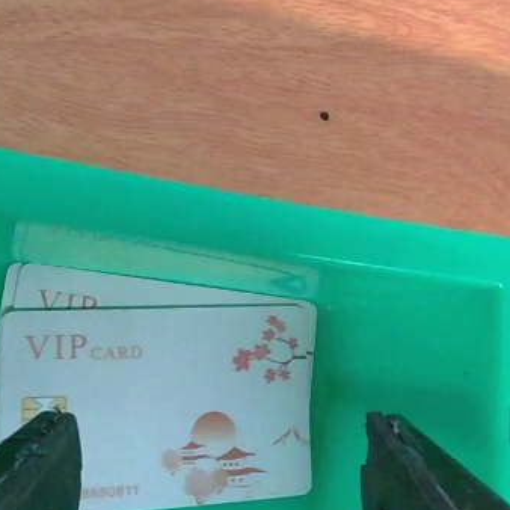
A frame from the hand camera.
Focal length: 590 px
The separation between the fingertips and the green bin at 430,313 measures 2in.
The lateral correction needed for the card at 186,399 is to the left.
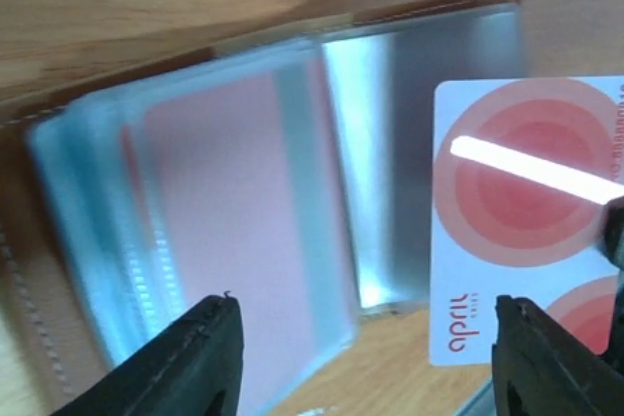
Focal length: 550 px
The separation between the fingertips and the card at 532,155 measures 3in.
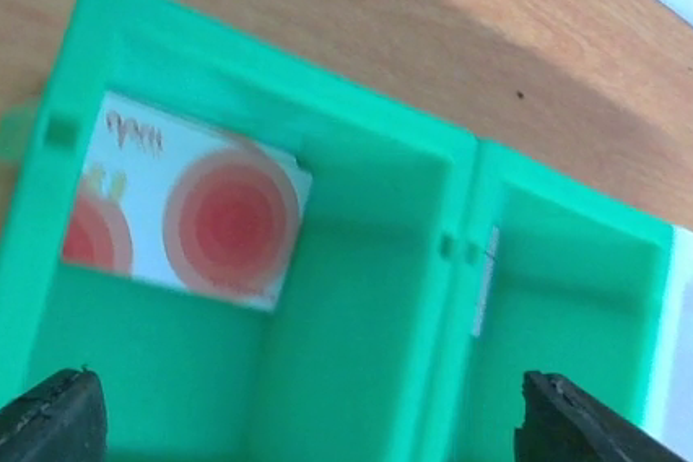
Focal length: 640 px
The separation between the fingertips and the card measures 5in.
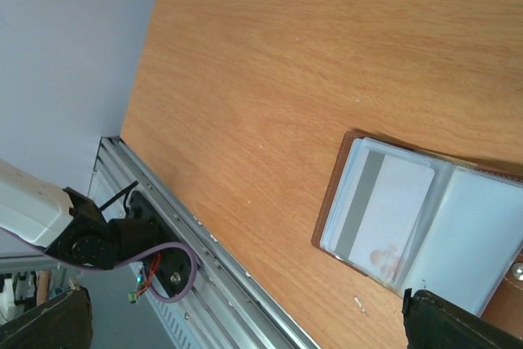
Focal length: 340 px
The separation between the fingertips and the wallet measures 7in.
